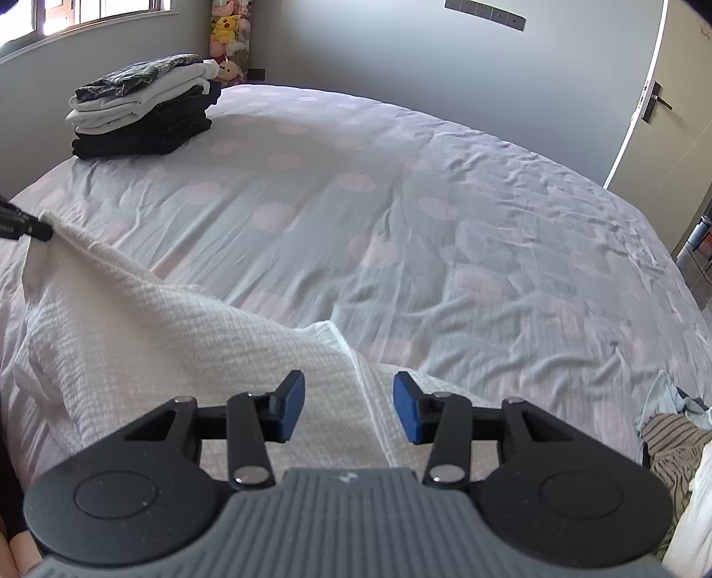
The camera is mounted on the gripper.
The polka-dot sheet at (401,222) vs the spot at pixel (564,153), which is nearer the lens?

It's the polka-dot sheet at (401,222).

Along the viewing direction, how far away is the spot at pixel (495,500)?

Around 4.7 cm.

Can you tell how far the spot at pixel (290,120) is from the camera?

Roughly 76.9 cm from the viewpoint.

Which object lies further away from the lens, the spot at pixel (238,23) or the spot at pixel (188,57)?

The spot at pixel (238,23) is further.

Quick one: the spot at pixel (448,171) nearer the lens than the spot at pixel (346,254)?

Nope

